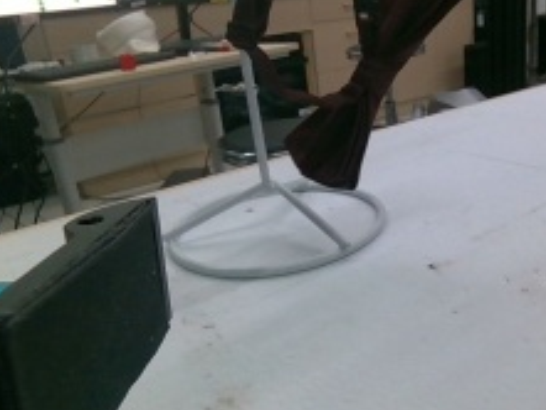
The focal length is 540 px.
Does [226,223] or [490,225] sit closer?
[490,225]

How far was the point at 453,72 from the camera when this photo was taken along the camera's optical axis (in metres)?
3.511

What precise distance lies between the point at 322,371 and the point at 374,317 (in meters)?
0.041

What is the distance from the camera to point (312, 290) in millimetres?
273

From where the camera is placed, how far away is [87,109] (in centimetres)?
223.5

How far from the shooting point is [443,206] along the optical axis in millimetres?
344

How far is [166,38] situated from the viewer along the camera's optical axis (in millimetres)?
2111

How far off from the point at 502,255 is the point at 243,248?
0.152 meters

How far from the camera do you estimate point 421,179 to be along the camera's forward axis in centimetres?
40.1

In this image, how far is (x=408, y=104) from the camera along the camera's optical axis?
3416 mm

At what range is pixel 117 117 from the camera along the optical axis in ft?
7.217

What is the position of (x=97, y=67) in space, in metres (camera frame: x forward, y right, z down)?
(1.510, -0.454, -0.364)

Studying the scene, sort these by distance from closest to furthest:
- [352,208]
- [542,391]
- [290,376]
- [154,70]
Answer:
[542,391] < [290,376] < [352,208] < [154,70]

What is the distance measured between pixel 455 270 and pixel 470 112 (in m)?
0.363

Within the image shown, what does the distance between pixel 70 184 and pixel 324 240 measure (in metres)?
1.635

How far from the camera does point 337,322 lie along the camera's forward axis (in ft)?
0.798

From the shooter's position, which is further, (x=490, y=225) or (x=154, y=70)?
(x=154, y=70)

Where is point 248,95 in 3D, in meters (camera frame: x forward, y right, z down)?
(0.317, -0.013, -0.064)

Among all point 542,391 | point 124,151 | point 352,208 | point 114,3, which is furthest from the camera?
point 124,151

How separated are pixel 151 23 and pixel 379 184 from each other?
5.369ft

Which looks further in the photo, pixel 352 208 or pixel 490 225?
pixel 352 208

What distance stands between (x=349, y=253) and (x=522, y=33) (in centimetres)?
145.6

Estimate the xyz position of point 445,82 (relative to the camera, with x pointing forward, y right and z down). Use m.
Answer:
(3.503, 1.175, -0.836)
